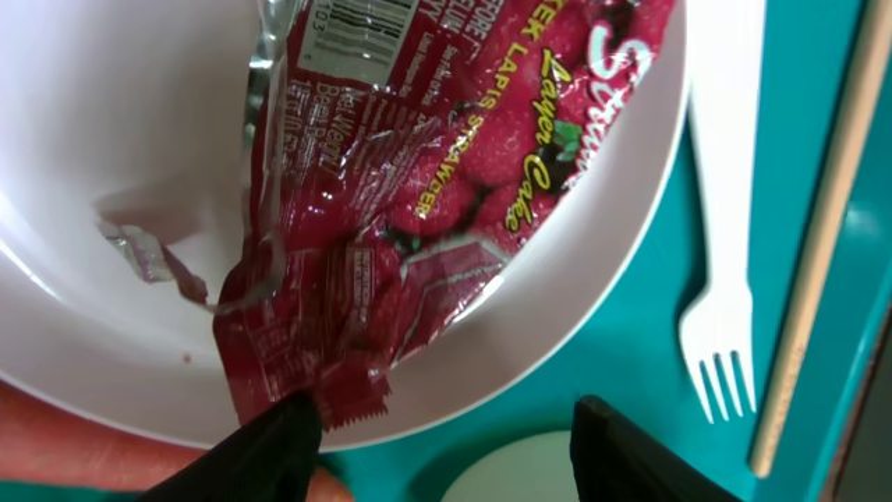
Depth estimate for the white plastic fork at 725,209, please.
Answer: approx. 0.129 m
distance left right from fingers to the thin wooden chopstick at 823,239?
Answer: right: 0.121 m
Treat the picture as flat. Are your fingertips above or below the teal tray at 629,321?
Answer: below
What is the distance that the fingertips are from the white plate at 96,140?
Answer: approx. 0.105 m
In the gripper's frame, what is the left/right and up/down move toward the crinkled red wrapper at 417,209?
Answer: left: 0.005 m, then up: 0.039 m
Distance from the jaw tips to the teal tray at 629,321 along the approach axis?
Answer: approx. 0.057 m
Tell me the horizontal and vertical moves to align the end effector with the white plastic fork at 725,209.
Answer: right: 0.081 m, then up: 0.026 m
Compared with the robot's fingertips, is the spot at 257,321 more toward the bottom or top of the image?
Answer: top
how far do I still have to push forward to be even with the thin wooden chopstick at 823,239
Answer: approx. 0.060 m
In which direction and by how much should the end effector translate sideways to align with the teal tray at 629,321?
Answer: right: 0.063 m
